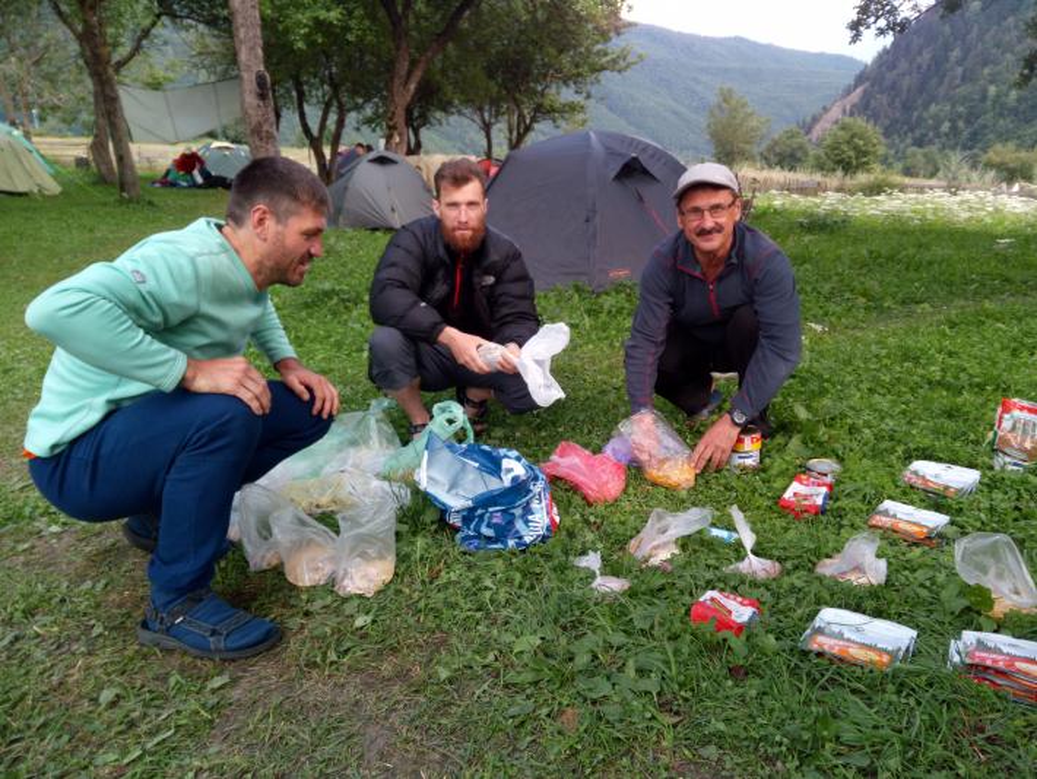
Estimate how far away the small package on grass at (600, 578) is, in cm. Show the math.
Edge pixels: (581, 555), (620, 593)
Physical size ≈ 18.8 cm
Apparent size = √((620 - 581)² + (593 - 555)²) = 54 px
Focal length ≈ 700 px
Distance = focal length × physical size / apparent size = 700 × 18.8 / 54 = 243.7 cm
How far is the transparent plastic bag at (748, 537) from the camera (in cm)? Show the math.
Edge pixels: (729, 507), (778, 575)
Physical size ≈ 29.4 cm
Apparent size = √((778 - 729)² + (575 - 507)²) = 84 px
Distance = focal length × physical size / apparent size = 700 × 29.4 / 84 = 245.0 cm
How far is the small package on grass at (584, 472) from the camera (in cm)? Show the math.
Edge pixels: (553, 451), (622, 494)
Physical size ≈ 35.8 cm
Apparent size = √((622 - 553)² + (494 - 451)²) = 81 px
Distance = focal length × physical size / apparent size = 700 × 35.8 / 81 = 309.4 cm
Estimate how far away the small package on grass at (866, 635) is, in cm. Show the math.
Edge pixels: (808, 626), (911, 652)
Physical size ≈ 30.3 cm
Apparent size = √((911 - 808)² + (652 - 626)²) = 106 px
Distance = focal length × physical size / apparent size = 700 × 30.3 / 106 = 200.1 cm
